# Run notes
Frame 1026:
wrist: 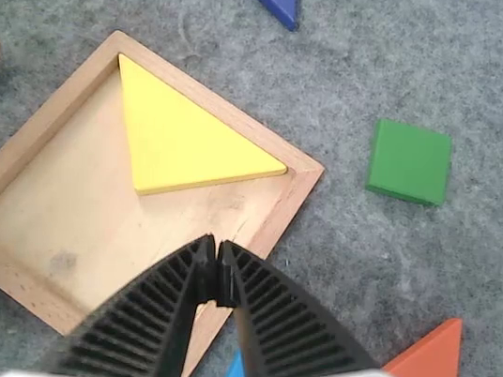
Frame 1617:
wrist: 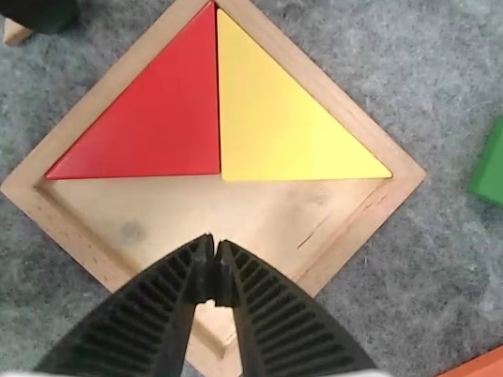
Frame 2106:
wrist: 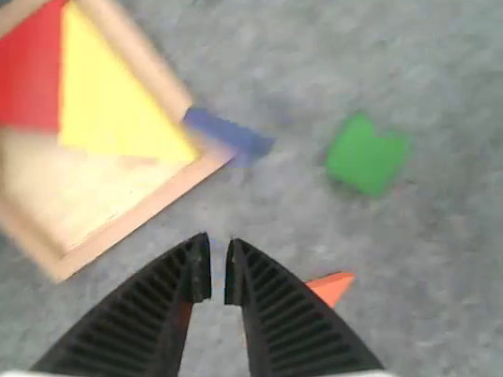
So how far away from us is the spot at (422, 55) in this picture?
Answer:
Approximately 23.1 cm
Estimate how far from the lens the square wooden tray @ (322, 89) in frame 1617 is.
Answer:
Approximately 17.0 cm
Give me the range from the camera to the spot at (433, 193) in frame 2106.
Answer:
Approximately 25.1 cm
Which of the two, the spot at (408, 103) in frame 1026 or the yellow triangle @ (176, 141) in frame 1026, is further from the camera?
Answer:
The spot at (408, 103) in frame 1026
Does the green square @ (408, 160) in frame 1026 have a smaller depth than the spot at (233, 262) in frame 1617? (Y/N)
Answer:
N
